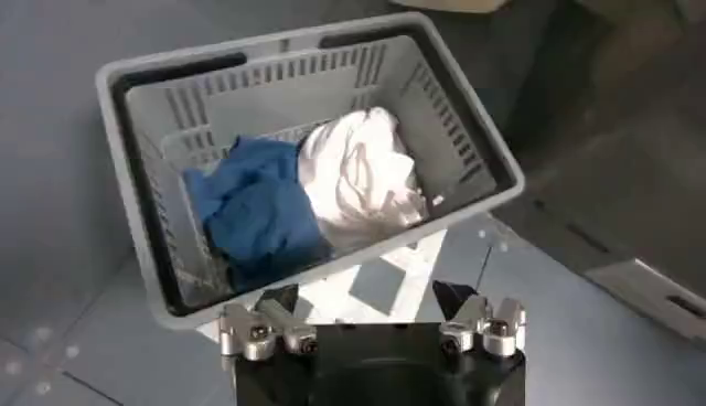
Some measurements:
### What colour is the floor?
Bluish grey

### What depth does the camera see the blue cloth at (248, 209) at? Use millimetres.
It's about 499 mm away.

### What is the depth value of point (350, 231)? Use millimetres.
Around 560 mm.

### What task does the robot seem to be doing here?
It seems to be handling laundry, with its gripper near a basket of cloth items.

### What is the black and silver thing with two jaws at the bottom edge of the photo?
It is the gripper that the camera is mounted on.

